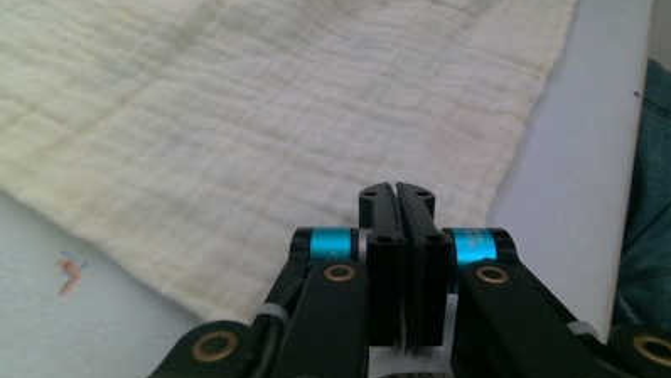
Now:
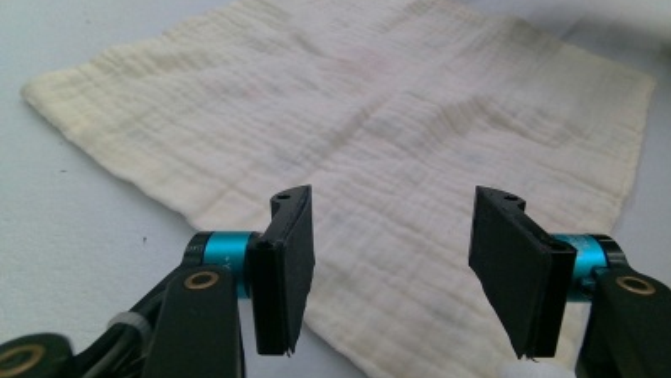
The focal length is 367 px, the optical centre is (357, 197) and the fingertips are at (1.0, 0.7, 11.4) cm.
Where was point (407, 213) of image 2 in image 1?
[270, 119]
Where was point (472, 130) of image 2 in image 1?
[367, 8]
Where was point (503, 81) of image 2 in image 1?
out of view
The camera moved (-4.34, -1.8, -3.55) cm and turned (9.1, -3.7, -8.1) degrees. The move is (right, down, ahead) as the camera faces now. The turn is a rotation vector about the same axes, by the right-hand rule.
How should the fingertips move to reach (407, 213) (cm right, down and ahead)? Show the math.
Same point in image 1: (270, 119)
Lens distortion: small
Corrected for the turn = (270, 119) rotated by (-9.1, 3.7, 8.1) degrees = (304, 169)
Shift in x = 304 - 407 = -103 px
Pixels from centre = 304 - 357 = -53 px
Depth = (focal length · move right - pixels from centre · move ahead) / shift = (367 · (-4.34) - (-53) · (-3.55)) / (-103) = (-1592.78 - 188.15) / (-103) = -1780.93 / (-103) = 17.3 cm
Right of the camera = (x - centre x) · depth / focal length = (407 - 357) · 17.3 / 367 = 2.4 cm
Down from the camera = (y - centre y) · depth / focal length = (213 - 197) · 17.3 / 367 = 0.8 cm
Offset = (right, down, depth) - fingertips = (2.4, 0.8, 17.3) - (1.0, 0.7, 11.4) = (1.4, 0.1, 5.9) cm
Between the fingers? no
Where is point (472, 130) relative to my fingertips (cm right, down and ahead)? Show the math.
Same point in image 1: (367, 8)
Lens distortion: small
Corrected for the turn = (367, 8) rotated by (-9.1, 3.7, 8.1) degrees = (410, 80)
Shift in x = 410 - 472 = -62 px
Pixels from centre = 410 - 357 = 53 px
Depth = (focal length · move right - pixels from centre · move ahead) / shift = (367 · (-4.34) - 53 · (-3.55)) / (-62) = (-1592.78 - (-188.15)) / (-62) = -1404.63 / (-62) = 22.7 cm
Right of the camera = (x - centre x) · depth / focal length = (472 - 357) · 22.7 / 367 = 7.1 cm
Down from the camera = (y - centre y) · depth / focal length = (130 - 197) · 22.7 / 367 = -4.1 cm
Offset = (right, down, depth) - fingertips = (7.1, -4.1, 22.7) - (1.0, 0.7, 11.4) = (6.1, -4.8, 11.3) cm
Between the fingers? no
